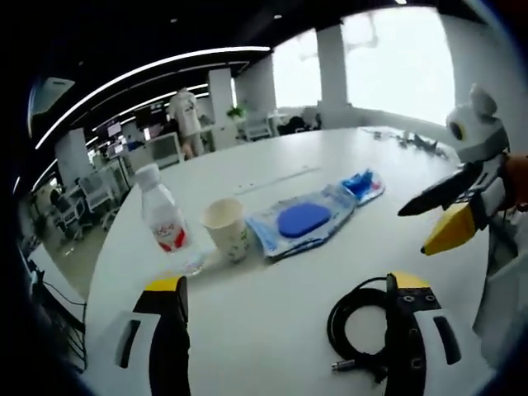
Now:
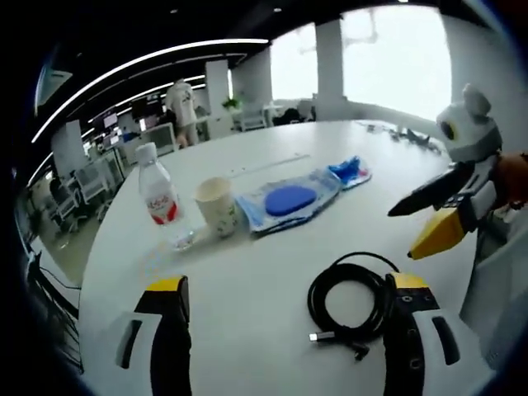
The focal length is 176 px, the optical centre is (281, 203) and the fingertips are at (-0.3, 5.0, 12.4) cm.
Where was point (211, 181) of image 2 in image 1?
[219, 203]
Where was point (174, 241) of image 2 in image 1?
[183, 267]
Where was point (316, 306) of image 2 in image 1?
[335, 333]
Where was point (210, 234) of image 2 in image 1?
[221, 259]
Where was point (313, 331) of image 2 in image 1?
[334, 360]
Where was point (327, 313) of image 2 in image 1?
[347, 340]
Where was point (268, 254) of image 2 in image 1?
[284, 280]
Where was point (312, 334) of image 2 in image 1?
[333, 363]
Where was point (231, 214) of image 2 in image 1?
[243, 239]
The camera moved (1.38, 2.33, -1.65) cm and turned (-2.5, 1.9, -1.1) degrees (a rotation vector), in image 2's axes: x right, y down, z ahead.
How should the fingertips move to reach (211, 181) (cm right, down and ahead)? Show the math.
Same point in image 1: (219, 203)
Lens distortion: too large to triangulate
Estimated depth: about 28.2 cm
Right of the camera: about -12.0 cm
Down from the camera: about -3.9 cm
Offset = (right, down, depth) - fingertips = (-12.0, -3.9, 28.2) - (-0.3, 5.0, 12.4) = (-11.7, -8.9, 15.8) cm
Is that point where the fingertips would close? no
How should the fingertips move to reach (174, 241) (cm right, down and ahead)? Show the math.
Same point in image 1: (183, 267)
Lens distortion: too large to triangulate
Estimated depth: about 24.1 cm
Right of the camera: about -17.3 cm
Down from the camera: about 6.1 cm
Offset = (right, down, depth) - fingertips = (-17.3, 6.1, 24.1) - (-0.3, 5.0, 12.4) = (-17.0, 1.1, 11.7) cm
Is that point where the fingertips would close? no
